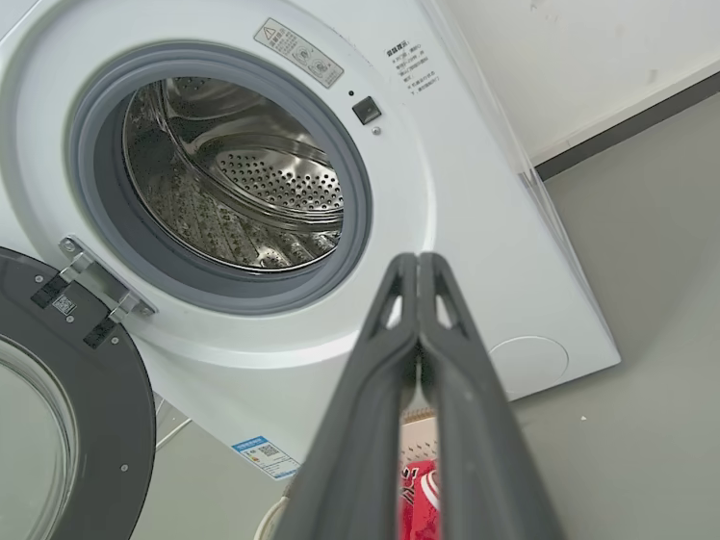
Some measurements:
Question: From the spot at (163, 334), how far is the spot at (148, 191) in cm?
Answer: 19.9

Question: If you stretched a string from the spot at (553, 170) straight to the spot at (29, 267), how long would it be in cm?
Answer: 100.1

Question: Quick one: depth of the spot at (163, 334) in cm?
Answer: 69.6

Question: Less than 33 centimetres from the camera: is that where the spot at (417, 137) is? Reply YES or NO.
Answer: NO.

